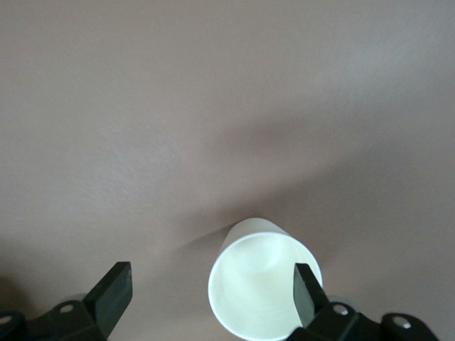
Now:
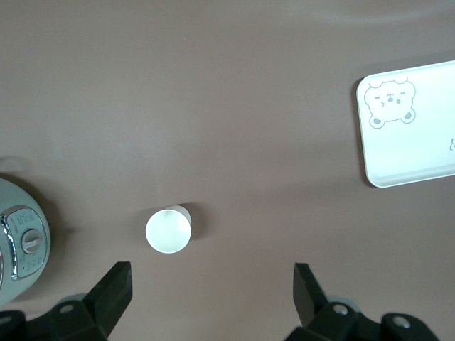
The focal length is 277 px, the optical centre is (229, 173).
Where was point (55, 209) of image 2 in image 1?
[13, 290]
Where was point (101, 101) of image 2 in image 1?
[41, 49]
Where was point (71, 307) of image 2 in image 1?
on the gripper
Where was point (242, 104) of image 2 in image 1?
out of view
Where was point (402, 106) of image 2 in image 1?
out of view
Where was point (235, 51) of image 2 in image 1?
out of view
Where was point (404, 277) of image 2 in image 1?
out of view
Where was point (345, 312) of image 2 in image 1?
on the gripper
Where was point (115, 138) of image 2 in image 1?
[90, 117]
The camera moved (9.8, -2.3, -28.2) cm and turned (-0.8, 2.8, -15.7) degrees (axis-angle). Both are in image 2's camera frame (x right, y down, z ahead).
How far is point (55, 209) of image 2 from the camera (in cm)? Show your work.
Match in image 1: (13, 290)
Lens distortion: small
Without the rotation = (13, 290) rotated by (0.8, -2.8, 15.7) degrees = (-33, 224)
Disparity in x = -33 - 55 = -88 px
Pixels from centre = -33 - 229 = -262 px
Depth = (focal length × move right - pixels from centre × move ahead) / disparity = (277 × 9.8 - (-262) × (-28.2)) / (-88) = (2714.6 - 7388.4) / (-88) = -4673.8 / (-88) = 53.1 cm
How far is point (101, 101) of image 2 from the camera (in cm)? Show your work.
Match in image 1: (41, 49)
Lens distortion: small
Without the rotation = (41, 49) rotated by (0.8, -2.8, 15.7) degrees = (63, -10)
Disparity in y = -10 - 101 = -111 px
Pixels from centre = -10 - 173 = -183 px
Depth = (focal length × move down - pixels from centre × move ahead) / disparity = (277 × (-2.3) - (-183) × (-28.2)) / (-111) = (-637.1 - 5160.6) / (-111) = -5797.7 / (-111) = 52.2 cm
